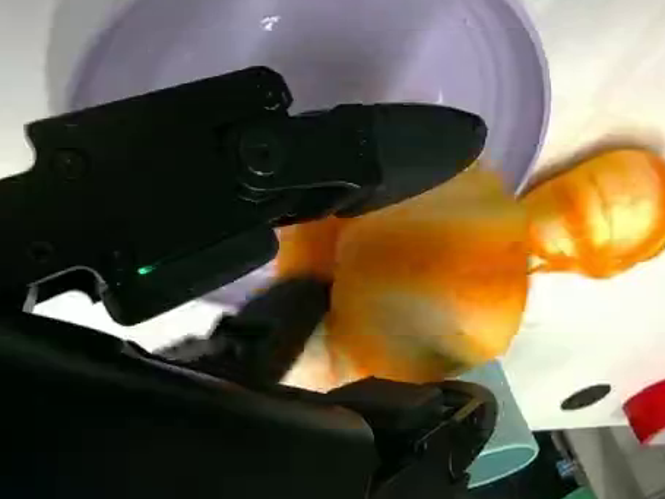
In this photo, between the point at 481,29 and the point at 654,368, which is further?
the point at 654,368

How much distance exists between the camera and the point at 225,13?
20.6 cm

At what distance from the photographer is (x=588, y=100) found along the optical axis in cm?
27.2

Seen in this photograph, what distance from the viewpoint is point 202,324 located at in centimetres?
34.7

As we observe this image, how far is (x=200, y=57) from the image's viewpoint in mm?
219

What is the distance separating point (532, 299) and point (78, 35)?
320 millimetres

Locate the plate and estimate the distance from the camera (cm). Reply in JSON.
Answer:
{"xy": [358, 25], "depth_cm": 21.6}

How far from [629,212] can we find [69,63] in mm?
256

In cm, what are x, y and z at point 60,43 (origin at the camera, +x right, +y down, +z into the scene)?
(-9.2, -7.0, 21.0)

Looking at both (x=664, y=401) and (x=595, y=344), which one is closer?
(x=595, y=344)

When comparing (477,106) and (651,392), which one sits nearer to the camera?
(477,106)

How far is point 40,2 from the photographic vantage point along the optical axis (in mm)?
199

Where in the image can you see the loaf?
[430, 281]

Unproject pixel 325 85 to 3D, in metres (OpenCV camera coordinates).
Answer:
(-0.002, -0.065, 0.235)

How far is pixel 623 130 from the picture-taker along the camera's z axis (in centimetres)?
29.1

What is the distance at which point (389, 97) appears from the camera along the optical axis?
24.3 centimetres

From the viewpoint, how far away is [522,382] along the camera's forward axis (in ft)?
1.689

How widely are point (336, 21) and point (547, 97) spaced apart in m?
0.089

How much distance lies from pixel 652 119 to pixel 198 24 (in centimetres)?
22.7
